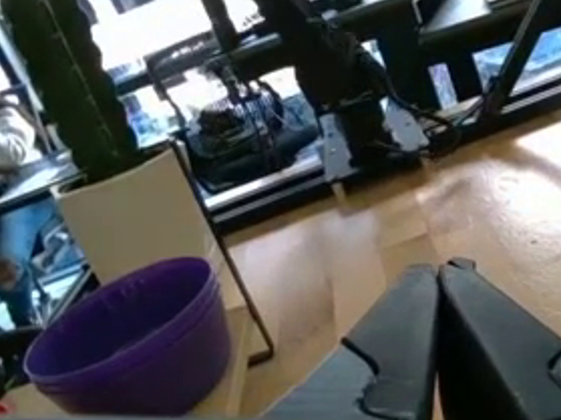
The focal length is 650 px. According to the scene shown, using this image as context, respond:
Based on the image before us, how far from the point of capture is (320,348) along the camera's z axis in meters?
0.50

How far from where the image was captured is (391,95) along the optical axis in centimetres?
73.4

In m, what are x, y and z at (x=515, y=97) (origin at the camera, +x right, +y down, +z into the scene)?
(0.290, -0.139, 0.766)

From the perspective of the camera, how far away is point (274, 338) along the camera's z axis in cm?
53.9

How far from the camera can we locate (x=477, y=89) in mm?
1172

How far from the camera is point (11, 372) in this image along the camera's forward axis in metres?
0.68

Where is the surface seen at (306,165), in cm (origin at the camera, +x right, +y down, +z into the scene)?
(3.7, -5.9, 86.1)

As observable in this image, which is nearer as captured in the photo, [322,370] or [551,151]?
[322,370]

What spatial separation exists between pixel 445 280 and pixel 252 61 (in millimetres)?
1248

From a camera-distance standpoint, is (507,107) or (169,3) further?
(169,3)

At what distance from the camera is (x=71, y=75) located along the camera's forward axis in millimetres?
614

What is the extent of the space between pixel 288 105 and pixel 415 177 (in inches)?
80.61

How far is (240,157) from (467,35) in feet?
5.42

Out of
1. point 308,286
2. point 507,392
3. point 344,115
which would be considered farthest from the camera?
point 344,115

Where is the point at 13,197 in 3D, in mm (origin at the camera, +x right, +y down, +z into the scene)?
(-748, -38, 1975)

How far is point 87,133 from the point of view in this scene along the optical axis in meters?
0.63

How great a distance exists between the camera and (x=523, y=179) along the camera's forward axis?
0.61 m

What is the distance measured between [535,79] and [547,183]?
25.6cm

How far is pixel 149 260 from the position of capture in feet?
2.02

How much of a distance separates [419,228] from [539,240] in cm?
13.8

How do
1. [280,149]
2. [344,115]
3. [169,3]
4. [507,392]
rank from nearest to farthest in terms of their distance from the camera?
[507,392] → [344,115] → [280,149] → [169,3]

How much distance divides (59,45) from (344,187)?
350 mm

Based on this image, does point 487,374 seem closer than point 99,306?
Yes
